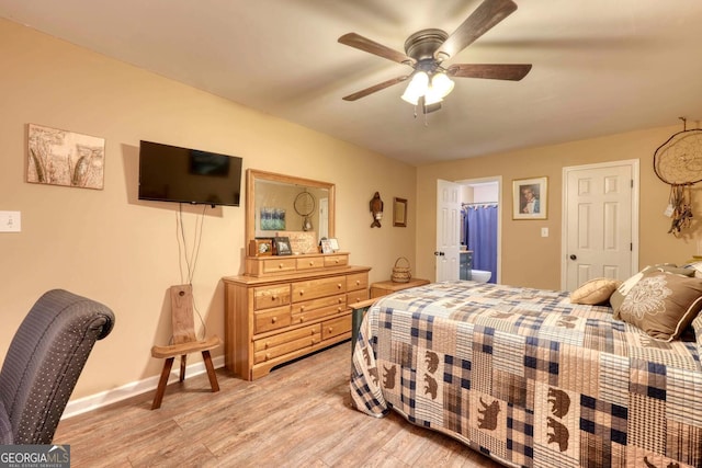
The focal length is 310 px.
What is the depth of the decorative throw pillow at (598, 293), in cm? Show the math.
Endpoints: (570, 293), (616, 289)
Actual span ≈ 30.9 cm
Span in pixels = √((616 − 570)² + (293 − 289)²) = 46 px
Distance = focal length × actual span / span in pixels = 310 × 30.9 / 46 = 208.2 cm
